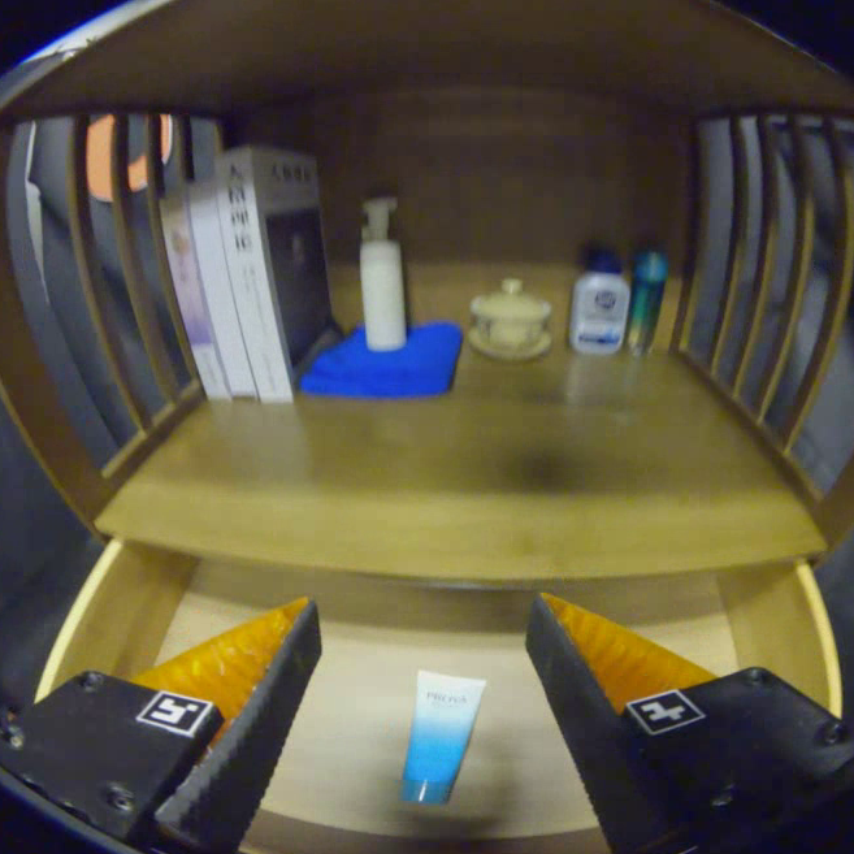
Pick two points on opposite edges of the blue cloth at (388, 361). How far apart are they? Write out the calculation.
True size: about 14.2 cm
Edges: (308, 367), (456, 357)
Size in pixels = sqrt((456 - 308)^2 + (367 - 357)^2) = 148 px
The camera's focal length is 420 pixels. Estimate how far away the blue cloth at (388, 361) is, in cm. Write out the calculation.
Depth = focal length * true size / size in pixels = 420 * 14.2 / 148 = 40.3 cm
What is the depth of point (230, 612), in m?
0.306
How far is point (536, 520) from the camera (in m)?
0.226
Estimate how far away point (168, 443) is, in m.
0.318
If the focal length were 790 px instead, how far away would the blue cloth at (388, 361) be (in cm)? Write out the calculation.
Depth = focal length * true size / size in pixels = 790 * 14.2 / 148 = 75.8 cm
